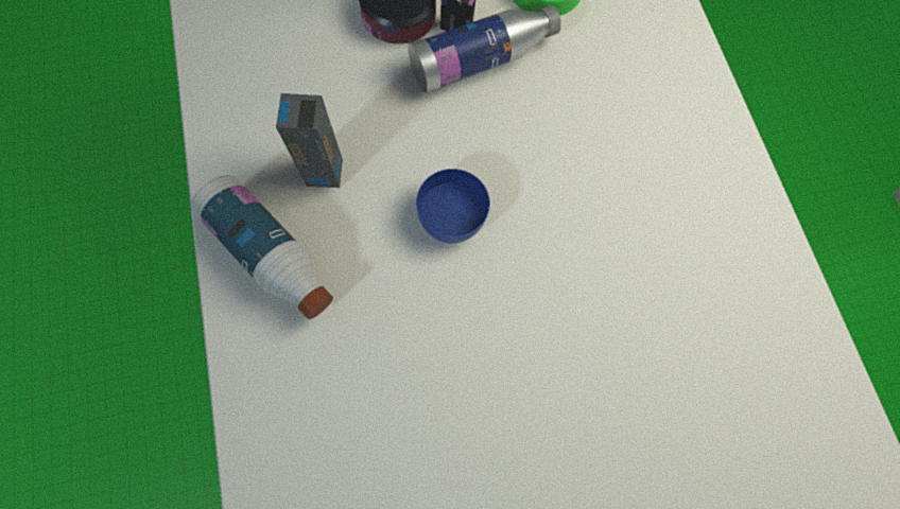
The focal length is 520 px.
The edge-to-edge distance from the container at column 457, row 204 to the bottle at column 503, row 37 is 98mm.
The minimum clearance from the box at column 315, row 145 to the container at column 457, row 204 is 82mm.
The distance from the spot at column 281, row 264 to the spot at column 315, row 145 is 107mm.
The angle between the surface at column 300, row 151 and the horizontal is 90°.
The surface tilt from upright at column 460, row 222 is 90°.
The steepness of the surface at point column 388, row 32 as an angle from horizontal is 90°.
